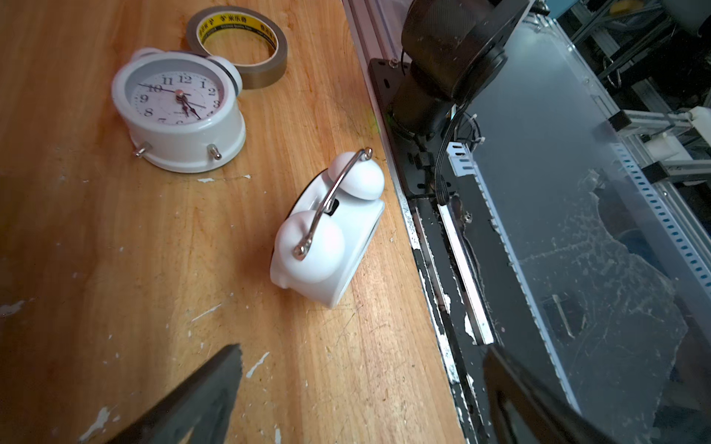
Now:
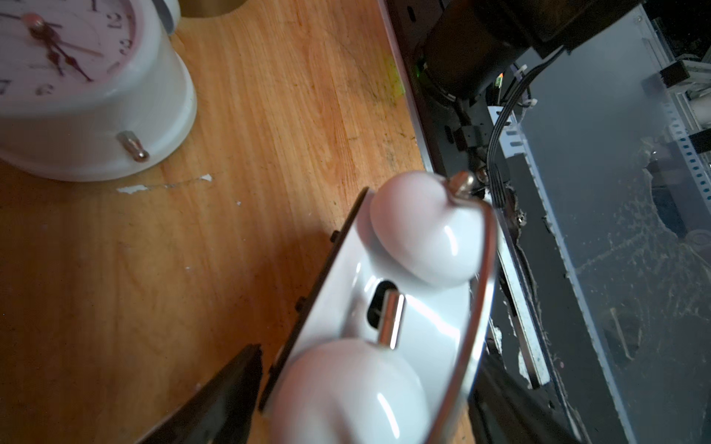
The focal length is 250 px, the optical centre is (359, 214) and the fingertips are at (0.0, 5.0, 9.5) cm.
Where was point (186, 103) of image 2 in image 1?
[241, 134]
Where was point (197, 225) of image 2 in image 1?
[240, 202]
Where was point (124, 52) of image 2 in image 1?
[216, 106]
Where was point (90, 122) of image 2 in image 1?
[196, 138]
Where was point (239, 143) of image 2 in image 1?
[268, 158]
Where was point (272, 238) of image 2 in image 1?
[283, 213]
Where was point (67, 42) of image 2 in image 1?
[191, 102]
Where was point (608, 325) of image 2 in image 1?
[550, 308]
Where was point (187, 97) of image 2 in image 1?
[241, 131]
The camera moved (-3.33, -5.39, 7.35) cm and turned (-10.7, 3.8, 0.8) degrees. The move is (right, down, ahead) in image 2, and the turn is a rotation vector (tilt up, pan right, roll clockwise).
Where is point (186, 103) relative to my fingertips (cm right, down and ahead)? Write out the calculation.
In image 1: (241, 134)
Lens distortion: small, but non-square pixels can throw off triangulation
Estimated depth ≈ 12.9 cm
Right of the camera ≈ -9.0 cm
Down from the camera ≈ -5.4 cm
From the fingertips = (right, down, depth) − fingertips = (-9.0, -5.4, 12.9) − (0.0, 5.0, 9.5) = (-9.0, -10.4, 3.4) cm
Between the fingers? no
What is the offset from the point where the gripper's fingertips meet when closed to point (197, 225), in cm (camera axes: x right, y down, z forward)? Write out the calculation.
In image 1: (240, 202)
Lens distortion: small
Without the rotation = (240, 202) rotated by (10.7, -3.8, -0.8) degrees = (215, 155)
Parallax in y = 155 − 225 = -70 px
Pixels from centre = 155 − 214 = -59 px
Depth = (focal length × move down − pixels from centre × move ahead) ÷ parallax = (250 × (-5.39) − (-59) × 7.35) ÷ (-70) = (-1347.5 − (-433.65)) ÷ (-70) = -913.85 ÷ (-70) = 13.1 cm
Right of the camera = (x − centre x) × depth ÷ focal length = (197 − 359) × 13.1 ÷ 250 = -8.5 cm
Down from the camera = (y − centre y) × depth ÷ focal length = (225 − 214) × 13.1 ÷ 250 = 0.6 cm
From the fingertips = (right, down, depth) − fingertips = (-8.5, 0.6, 13.1) − (0.0, 5.0, 9.5) = (-8.5, -4.4, 3.6) cm
Between the fingers? no
